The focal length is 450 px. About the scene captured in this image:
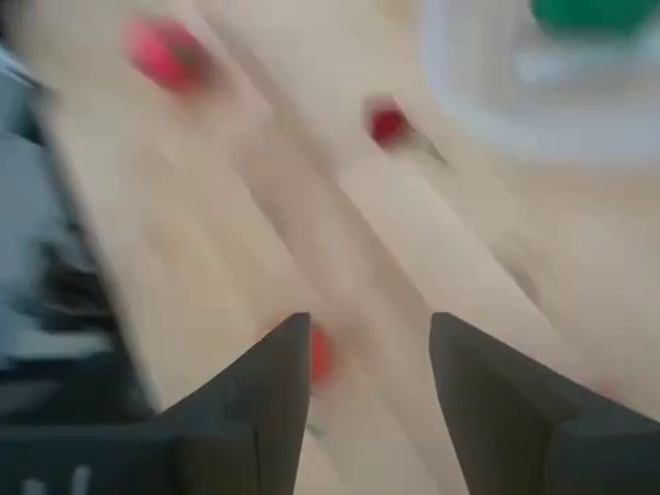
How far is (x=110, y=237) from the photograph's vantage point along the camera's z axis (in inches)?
14.14

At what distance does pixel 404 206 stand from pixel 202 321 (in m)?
0.16

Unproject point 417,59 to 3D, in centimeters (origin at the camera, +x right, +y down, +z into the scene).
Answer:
(4.9, -10.6, 25.2)

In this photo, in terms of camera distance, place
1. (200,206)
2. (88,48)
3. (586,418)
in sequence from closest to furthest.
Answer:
1. (586,418)
2. (200,206)
3. (88,48)

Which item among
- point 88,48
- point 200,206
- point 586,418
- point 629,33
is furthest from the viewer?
point 88,48

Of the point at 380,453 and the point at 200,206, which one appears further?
the point at 200,206

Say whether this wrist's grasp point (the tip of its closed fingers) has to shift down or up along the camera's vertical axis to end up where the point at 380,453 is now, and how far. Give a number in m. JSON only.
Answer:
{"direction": "down", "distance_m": 0.088}

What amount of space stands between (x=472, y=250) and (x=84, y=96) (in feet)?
1.22

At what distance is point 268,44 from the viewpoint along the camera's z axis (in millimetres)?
308

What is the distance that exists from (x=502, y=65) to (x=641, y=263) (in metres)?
0.12

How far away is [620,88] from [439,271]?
0.385ft

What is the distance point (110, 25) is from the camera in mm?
401

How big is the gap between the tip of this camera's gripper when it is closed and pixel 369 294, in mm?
138

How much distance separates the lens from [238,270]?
0.29m

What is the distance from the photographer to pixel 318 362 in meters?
0.26

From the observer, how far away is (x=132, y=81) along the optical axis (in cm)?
37.5

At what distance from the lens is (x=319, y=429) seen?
25.0 cm

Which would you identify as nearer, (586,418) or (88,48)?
(586,418)

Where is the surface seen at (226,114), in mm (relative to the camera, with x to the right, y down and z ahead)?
(-73, -93, 317)

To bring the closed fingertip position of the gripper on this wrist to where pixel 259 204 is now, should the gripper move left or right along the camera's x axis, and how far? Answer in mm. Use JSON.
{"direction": "left", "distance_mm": 58}

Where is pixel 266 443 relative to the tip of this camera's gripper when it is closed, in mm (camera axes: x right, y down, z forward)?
(-21, 8, -46)

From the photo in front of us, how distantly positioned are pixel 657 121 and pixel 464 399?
179 mm

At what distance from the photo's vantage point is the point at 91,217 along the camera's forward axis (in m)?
0.37

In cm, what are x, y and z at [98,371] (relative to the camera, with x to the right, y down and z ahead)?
(-17.0, 9.1, 32.8)

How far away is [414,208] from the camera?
0.24 m

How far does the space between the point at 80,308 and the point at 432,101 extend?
282 millimetres
